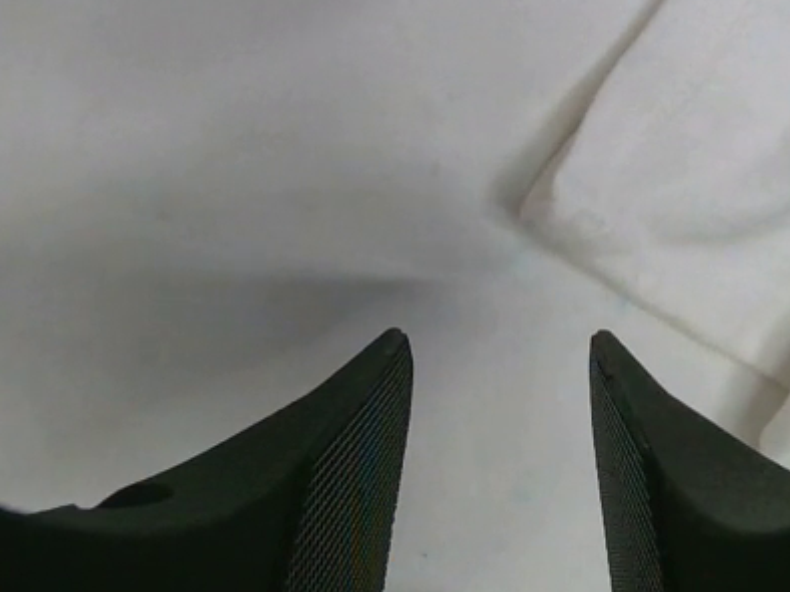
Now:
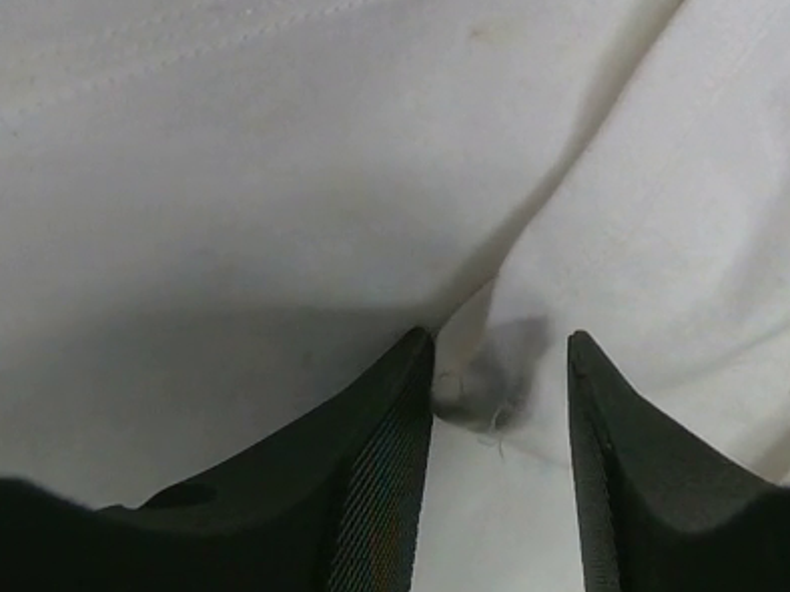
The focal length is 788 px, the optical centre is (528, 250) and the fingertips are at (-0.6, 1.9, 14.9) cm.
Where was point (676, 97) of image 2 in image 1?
out of view
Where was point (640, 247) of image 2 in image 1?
[713, 94]
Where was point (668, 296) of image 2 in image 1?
[736, 143]
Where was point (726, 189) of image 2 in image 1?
out of view
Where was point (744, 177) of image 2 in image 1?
out of view
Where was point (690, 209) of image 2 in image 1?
[758, 60]
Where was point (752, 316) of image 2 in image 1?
out of view
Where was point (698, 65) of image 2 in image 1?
out of view
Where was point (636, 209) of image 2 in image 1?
[710, 58]
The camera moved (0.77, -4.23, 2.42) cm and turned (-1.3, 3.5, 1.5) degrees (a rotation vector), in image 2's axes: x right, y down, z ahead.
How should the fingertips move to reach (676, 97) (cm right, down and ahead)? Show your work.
Same point in image 1: out of view, so can't triangulate
Depth by eye: about 15.8 cm
Right of the camera = (x - centre x) * depth / focal length = (676 - 528) * 15.8 / 788 = 3.0 cm
Down from the camera = (y - centre y) * depth / focal length = (97 - 250) * 15.8 / 788 = -3.1 cm
From the fingertips = (right, down, depth) - fingertips = (3.0, -3.1, 15.8) - (-0.6, 1.9, 14.9) = (3.6, -5.0, 0.9) cm
Would the fingertips close on that exact spot? no
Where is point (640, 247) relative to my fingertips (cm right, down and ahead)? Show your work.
Same point in image 1: (713, 94)
Lens distortion: small
Corrected for the turn = (713, 94) rotated by (1.3, -3.5, -1.5) degrees = (659, 73)
Disparity in y = 73 - 247 = -174 px
Pixels from centre = 73 - 250 = -177 px
Depth = (focal length * move down - pixels from centre * move ahead) / disparity = (788 * (-4.23) - (-177) * 2.42) / (-174) = (-3333.24 - (-428.34)) / (-174) = -2904.9 / (-174) = 16.7 cm
Right of the camera = (x - centre x) * depth / focal length = (640 - 528) * 16.7 / 788 = 2.4 cm
Down from the camera = (y - centre y) * depth / focal length = (247 - 250) * 16.7 / 788 = -0.1 cm
From the fingertips = (right, down, depth) - fingertips = (2.4, -0.1, 16.7) - (-0.6, 1.9, 14.9) = (3.0, -2.0, 1.8) cm
Would the fingertips close on that exact spot? no
